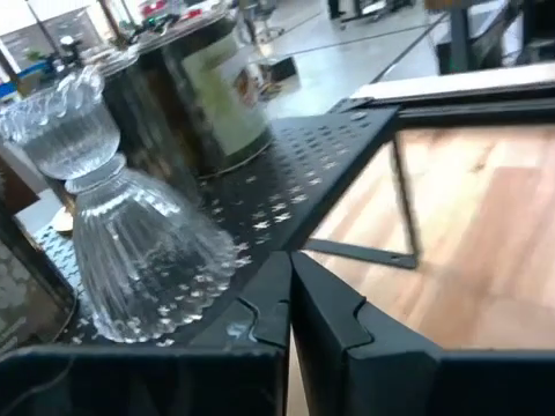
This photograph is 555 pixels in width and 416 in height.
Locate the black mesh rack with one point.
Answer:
[316, 162]

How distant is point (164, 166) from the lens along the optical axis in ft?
0.67

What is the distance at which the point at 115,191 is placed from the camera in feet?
0.47

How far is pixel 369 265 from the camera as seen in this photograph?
33.9 centimetres

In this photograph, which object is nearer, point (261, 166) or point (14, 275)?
point (14, 275)

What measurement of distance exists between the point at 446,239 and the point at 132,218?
0.917ft

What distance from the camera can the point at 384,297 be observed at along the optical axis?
0.995ft

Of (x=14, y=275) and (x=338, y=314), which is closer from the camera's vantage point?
(x=338, y=314)

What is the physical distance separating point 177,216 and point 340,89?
3.26 metres

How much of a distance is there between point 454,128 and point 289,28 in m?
5.32

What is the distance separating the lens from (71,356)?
34 mm

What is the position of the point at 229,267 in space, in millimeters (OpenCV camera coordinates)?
(-21, 26, 164)

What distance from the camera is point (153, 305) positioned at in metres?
0.14

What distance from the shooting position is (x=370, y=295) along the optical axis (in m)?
0.31

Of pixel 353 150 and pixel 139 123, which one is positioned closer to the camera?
pixel 139 123

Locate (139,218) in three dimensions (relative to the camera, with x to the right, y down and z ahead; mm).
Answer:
(-54, 4, 144)

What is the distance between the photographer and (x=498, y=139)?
436 millimetres

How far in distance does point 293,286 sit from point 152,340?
85 mm
